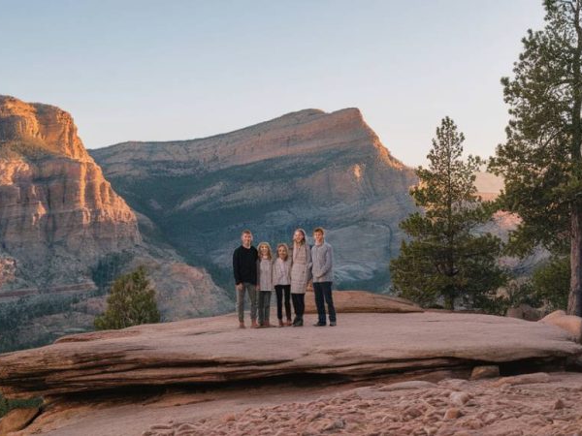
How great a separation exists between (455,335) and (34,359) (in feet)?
28.3

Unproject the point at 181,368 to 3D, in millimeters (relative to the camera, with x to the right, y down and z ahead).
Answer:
(-2108, 2913, 12446)

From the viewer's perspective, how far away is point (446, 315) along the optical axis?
18710 millimetres

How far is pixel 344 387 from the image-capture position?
12.1 meters

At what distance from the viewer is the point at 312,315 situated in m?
18.7

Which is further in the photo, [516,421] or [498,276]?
[498,276]

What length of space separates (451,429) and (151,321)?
119 ft

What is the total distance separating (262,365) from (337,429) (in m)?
4.05

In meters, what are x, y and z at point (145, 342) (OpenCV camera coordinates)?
(-3.01, 2.58, 13.35)

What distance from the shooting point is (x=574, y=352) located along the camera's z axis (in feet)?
43.1

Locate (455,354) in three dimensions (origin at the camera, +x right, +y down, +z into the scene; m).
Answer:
(3.13, 2.60, 12.36)

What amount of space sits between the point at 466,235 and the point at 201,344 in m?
19.2

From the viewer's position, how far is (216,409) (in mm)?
11029

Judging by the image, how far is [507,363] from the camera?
509 inches

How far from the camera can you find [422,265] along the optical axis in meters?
29.5

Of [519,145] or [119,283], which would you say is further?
[119,283]

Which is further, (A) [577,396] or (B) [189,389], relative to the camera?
(B) [189,389]

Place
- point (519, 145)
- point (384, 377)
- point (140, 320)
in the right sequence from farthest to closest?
point (140, 320)
point (519, 145)
point (384, 377)

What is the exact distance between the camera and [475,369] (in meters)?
12.2

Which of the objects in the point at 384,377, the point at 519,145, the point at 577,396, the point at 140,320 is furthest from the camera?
the point at 140,320

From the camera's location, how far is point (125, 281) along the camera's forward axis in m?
44.1

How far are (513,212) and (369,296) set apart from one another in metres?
10.1

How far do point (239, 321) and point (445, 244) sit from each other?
14872mm
